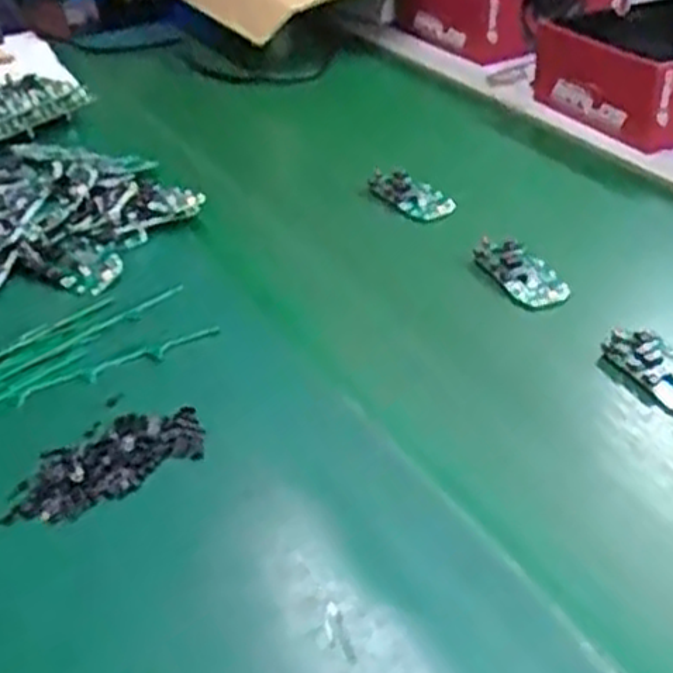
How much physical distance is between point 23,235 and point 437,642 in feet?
1.64

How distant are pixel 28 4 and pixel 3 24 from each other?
5.1 centimetres

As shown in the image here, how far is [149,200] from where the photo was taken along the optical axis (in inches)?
33.33

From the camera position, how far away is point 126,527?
0.56 metres

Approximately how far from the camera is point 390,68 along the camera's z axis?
1.14 m

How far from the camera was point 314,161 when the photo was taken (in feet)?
3.54

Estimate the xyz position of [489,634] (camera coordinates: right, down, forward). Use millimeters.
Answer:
(74, 145, 462)

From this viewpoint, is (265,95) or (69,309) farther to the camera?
(265,95)

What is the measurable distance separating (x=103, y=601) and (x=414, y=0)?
93.6cm

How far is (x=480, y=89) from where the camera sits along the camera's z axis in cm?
110.0

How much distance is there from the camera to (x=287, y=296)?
0.72 meters

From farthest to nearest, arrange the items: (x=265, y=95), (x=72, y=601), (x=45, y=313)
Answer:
(x=265, y=95) → (x=45, y=313) → (x=72, y=601)

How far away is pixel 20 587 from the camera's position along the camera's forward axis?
1.730ft

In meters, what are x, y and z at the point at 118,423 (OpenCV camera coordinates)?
(-0.138, 0.055, 0.620)

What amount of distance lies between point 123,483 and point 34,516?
0.171 feet

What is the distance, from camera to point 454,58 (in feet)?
3.71

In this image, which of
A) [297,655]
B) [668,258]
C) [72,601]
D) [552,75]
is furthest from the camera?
[552,75]

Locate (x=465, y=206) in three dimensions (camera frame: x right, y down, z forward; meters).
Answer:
(0.118, -0.119, 0.865)

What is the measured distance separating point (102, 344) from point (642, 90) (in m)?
0.56

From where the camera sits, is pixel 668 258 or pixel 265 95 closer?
pixel 668 258

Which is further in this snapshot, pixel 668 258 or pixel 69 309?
pixel 668 258

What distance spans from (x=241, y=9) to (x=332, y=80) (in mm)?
416

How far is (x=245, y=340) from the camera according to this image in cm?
68.5
